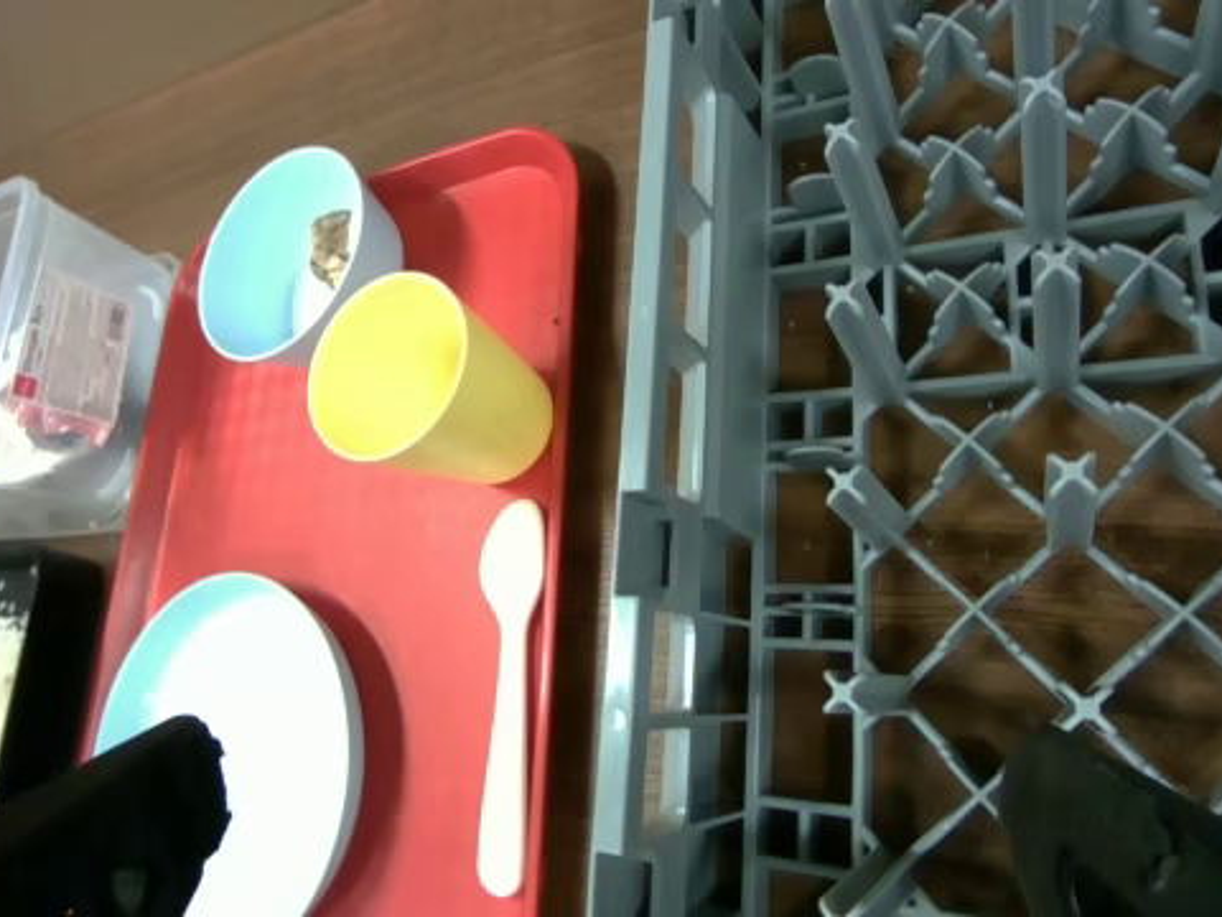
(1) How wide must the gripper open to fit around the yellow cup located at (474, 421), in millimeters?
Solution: 95 millimeters wide.
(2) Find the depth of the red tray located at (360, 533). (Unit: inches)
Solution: 16.1 inches from the camera.
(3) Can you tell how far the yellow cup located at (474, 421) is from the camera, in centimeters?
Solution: 31.3 centimeters, roughly.
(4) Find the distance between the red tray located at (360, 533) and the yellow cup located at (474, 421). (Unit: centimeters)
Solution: Roughly 13.2 centimeters in a straight line.
